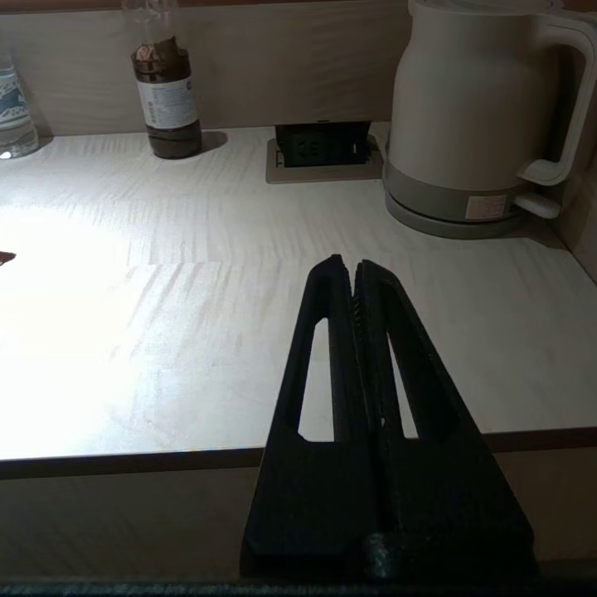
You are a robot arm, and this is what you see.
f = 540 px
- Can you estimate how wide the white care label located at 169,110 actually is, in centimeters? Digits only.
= 5.9
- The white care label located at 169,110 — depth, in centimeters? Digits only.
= 61.7
